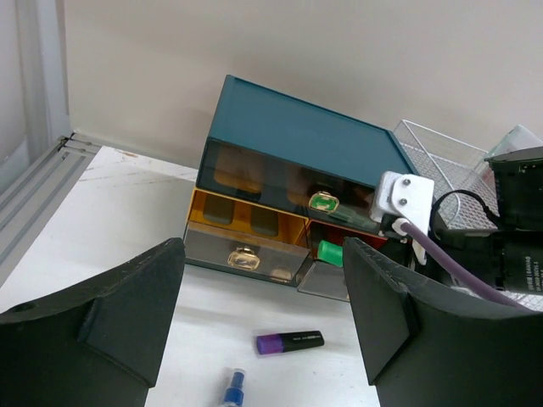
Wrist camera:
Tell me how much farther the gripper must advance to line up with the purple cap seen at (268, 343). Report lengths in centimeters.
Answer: 6.0
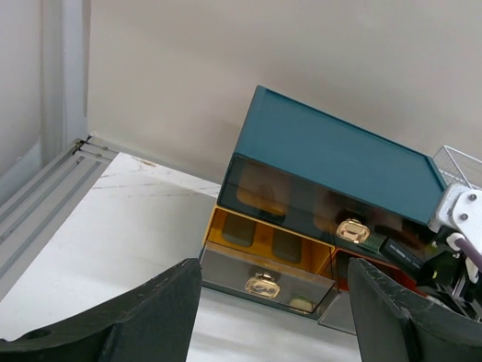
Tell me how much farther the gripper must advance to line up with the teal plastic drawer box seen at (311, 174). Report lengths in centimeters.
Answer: 22.8
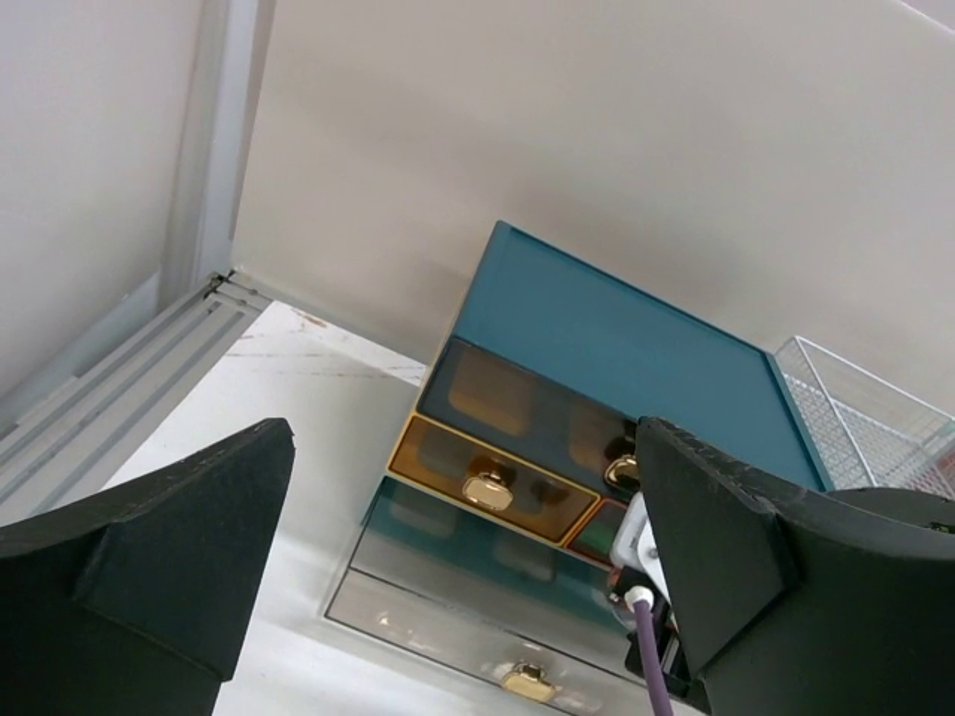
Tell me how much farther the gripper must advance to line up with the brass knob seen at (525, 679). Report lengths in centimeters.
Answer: 0.9
